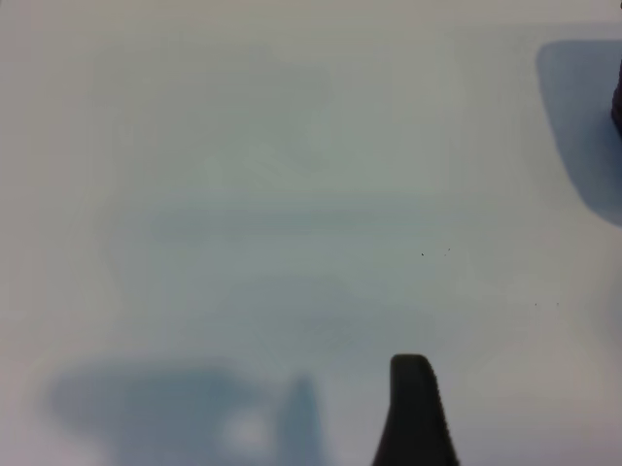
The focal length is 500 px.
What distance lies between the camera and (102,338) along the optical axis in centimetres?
31.4

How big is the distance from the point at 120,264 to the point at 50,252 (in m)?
0.048

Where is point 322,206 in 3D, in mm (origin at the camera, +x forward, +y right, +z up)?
(357, 4, 10)

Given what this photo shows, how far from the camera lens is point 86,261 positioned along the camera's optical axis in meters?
0.335

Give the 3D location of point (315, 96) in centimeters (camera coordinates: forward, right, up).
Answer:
(39.7, -0.1, 9.8)

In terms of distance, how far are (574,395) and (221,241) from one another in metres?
0.242

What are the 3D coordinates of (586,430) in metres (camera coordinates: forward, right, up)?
(0.296, 0.157, -0.123)

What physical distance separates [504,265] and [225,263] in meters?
0.188

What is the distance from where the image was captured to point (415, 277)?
33.5 centimetres

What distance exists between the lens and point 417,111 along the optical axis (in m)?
0.394

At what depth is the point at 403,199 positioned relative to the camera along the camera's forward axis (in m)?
0.361

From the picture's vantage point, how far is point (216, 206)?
355 mm

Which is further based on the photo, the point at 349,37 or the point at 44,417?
the point at 349,37

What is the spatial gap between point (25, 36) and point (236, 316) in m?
0.296

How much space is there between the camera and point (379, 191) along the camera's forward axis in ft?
1.192

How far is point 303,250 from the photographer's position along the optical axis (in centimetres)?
34.2

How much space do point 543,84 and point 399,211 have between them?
6.68 inches

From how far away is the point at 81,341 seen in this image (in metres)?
0.313

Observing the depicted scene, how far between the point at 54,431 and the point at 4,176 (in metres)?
0.182
